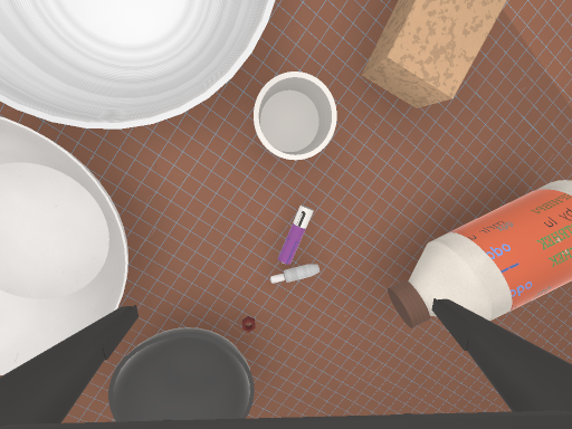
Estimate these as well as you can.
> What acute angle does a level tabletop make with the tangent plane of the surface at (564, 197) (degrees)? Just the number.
70
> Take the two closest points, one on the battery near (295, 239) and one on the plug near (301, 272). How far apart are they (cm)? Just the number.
0.5
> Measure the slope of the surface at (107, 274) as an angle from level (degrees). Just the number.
49
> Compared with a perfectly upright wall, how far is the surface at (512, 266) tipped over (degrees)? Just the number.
64
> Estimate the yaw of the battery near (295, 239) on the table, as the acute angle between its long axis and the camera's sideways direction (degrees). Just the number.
67
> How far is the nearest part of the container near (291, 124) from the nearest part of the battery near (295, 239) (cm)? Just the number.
3.4
